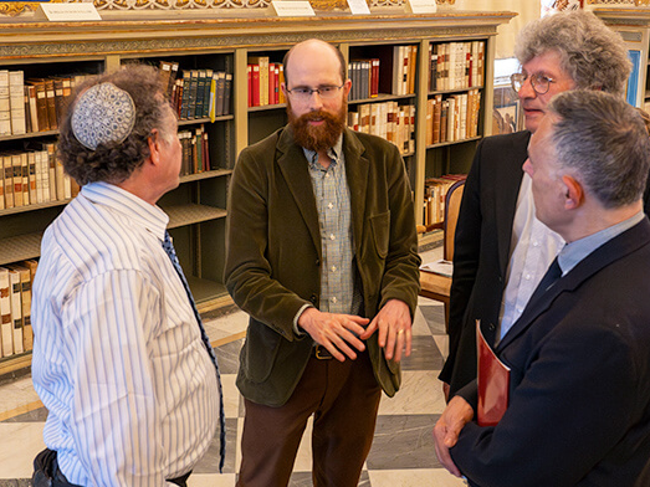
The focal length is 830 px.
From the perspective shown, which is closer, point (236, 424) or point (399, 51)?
point (236, 424)

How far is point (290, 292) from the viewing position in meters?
2.27

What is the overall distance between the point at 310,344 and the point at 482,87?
5074 millimetres

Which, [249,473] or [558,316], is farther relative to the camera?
[249,473]

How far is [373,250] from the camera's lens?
7.93 feet

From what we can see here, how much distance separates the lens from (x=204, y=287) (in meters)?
5.41

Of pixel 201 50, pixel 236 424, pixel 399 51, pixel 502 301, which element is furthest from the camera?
pixel 399 51

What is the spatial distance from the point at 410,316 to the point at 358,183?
41cm

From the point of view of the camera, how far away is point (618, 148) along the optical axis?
1.35m

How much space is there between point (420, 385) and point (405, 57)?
2768mm

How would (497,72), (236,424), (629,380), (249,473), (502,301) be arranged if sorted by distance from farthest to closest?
(497,72) → (236,424) → (249,473) → (502,301) → (629,380)

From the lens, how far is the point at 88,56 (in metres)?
4.30

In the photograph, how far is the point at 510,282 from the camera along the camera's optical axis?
82.5 inches

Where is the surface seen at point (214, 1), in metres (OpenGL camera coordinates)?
(-0.67, 1.46, -5.05)

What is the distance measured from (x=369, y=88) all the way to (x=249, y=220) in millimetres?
3922

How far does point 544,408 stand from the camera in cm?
134

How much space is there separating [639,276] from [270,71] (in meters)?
4.17

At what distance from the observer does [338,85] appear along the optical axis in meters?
2.37

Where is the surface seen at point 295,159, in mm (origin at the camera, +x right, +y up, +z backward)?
(-84, 237, -2360)

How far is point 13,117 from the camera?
4161 millimetres

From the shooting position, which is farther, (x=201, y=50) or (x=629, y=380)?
(x=201, y=50)

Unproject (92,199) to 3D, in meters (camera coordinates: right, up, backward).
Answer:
(-0.45, 0.08, -1.62)

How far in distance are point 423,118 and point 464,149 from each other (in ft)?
3.18
